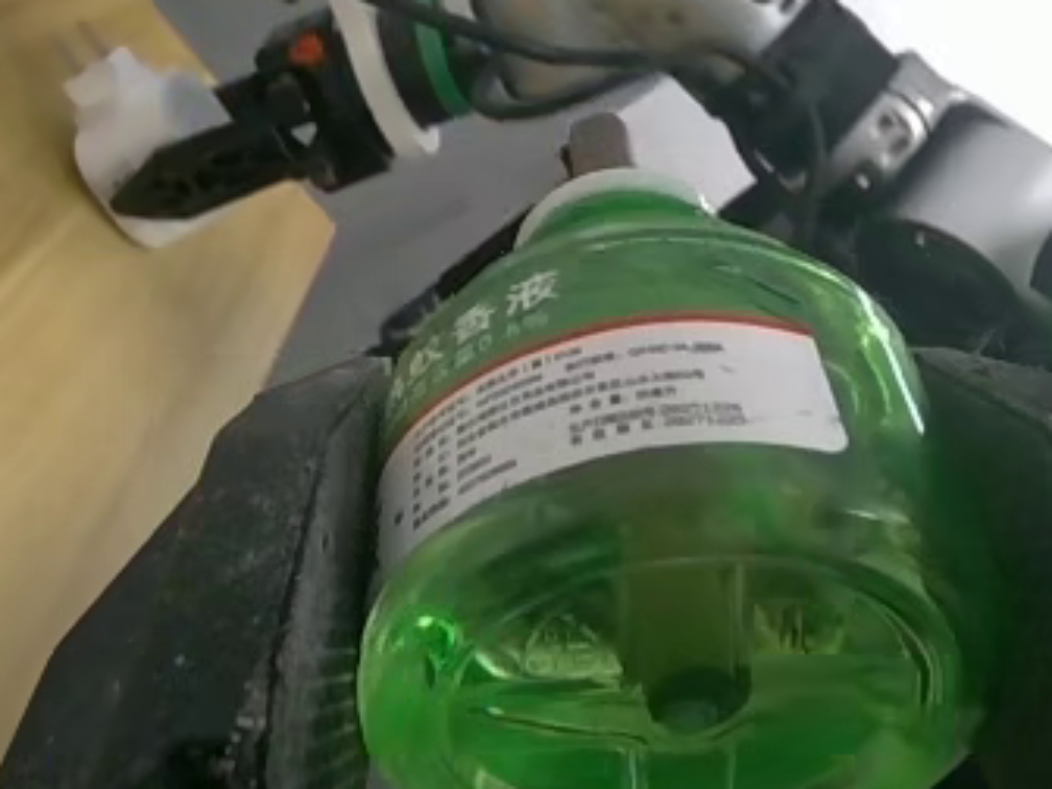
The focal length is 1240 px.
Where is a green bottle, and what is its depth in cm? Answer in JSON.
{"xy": [649, 527], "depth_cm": 6.8}
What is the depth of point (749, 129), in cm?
41.6
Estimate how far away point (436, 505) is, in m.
0.07
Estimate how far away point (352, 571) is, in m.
0.08
